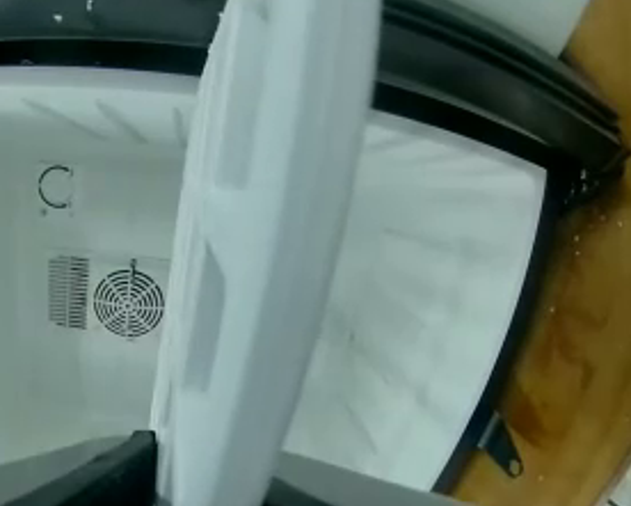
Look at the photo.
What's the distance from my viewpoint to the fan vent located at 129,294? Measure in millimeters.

Roughly 328 mm

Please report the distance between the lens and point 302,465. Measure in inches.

Roughly 3.3 in

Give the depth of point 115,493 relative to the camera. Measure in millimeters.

Roughly 64 mm

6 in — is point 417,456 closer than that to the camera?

No

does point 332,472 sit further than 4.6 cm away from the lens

Yes

